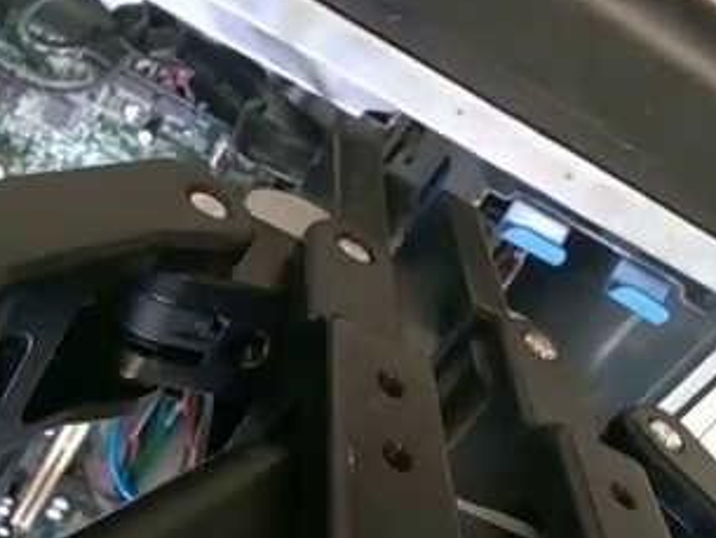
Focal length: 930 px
In this photo, of the spot at [62, 3] and the spot at [233, 510], the more distant one is the spot at [62, 3].
From the viewpoint of this photo, the spot at [421, 473] is 8.4 centimetres away.
The distance between the lens and the spot at [524, 508] is 10.1 centimetres.
The depth of the spot at [120, 386] is 10.7 centimetres.
The z-distance from the camera to the spot at [127, 1] is 33.1 centimetres.
